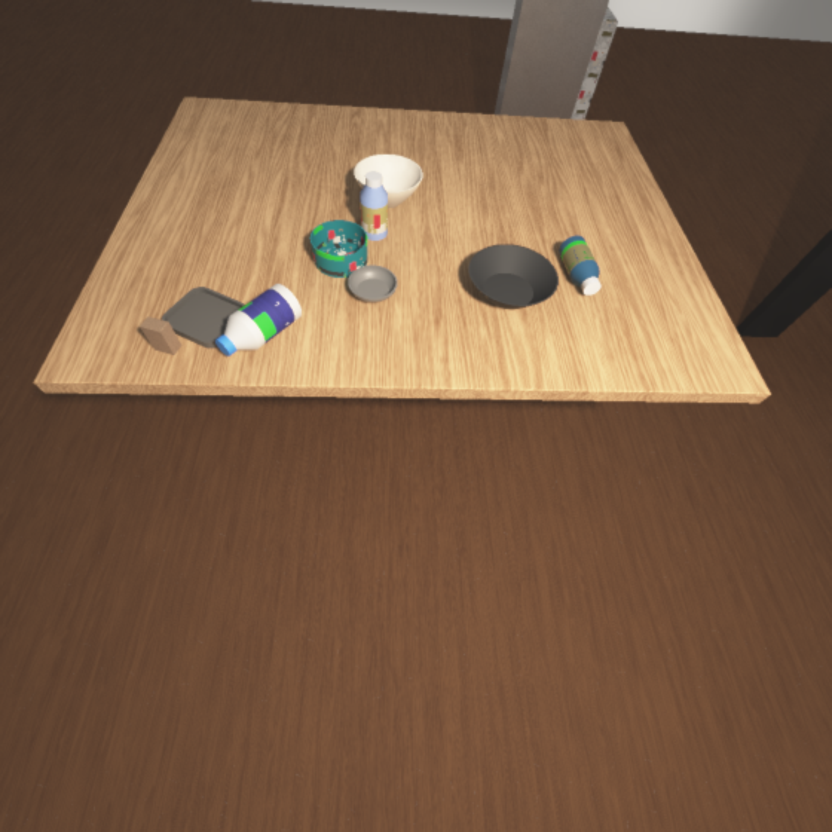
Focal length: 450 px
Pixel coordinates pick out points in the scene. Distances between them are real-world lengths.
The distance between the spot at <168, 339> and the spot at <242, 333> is 4.5 in.
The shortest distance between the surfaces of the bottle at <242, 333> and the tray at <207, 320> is 0.4 in.
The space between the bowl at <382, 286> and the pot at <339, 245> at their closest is 0.4 in.
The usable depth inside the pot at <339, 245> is 1.8 in.
